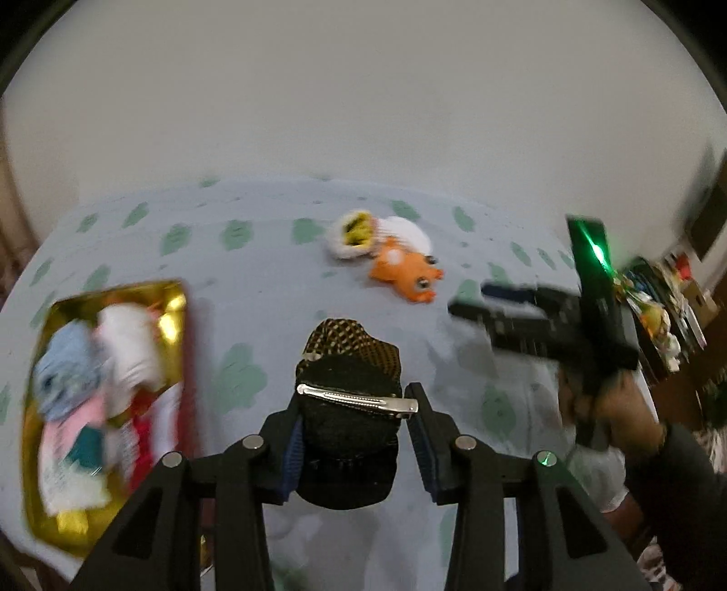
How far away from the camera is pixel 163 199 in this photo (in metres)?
0.365

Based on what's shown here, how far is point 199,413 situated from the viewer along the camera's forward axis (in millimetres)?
195

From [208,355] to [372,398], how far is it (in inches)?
7.65

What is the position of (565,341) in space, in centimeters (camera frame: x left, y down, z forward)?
(-12.8, 1.8, 13.7)

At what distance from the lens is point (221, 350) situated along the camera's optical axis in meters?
0.236

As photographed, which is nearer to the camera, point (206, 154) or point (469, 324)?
point (469, 324)

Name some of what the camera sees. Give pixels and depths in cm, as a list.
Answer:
- bed [255, 255]: 32.3 cm
- metal clip [359, 399]: 10.1 cm

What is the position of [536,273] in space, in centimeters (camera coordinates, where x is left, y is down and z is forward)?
(-33.9, -7.6, 44.9)

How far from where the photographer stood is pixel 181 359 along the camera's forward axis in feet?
0.627

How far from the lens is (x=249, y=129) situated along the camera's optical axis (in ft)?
1.174

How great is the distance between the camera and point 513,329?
16.5cm

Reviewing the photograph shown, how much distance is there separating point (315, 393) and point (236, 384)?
0.496 ft

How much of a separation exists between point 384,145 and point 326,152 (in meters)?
0.101

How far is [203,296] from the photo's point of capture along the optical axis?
0.270m

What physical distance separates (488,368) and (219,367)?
0.272 metres

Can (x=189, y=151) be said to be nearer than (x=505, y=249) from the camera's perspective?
Yes

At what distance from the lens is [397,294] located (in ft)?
1.064

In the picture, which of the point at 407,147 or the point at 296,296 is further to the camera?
the point at 407,147
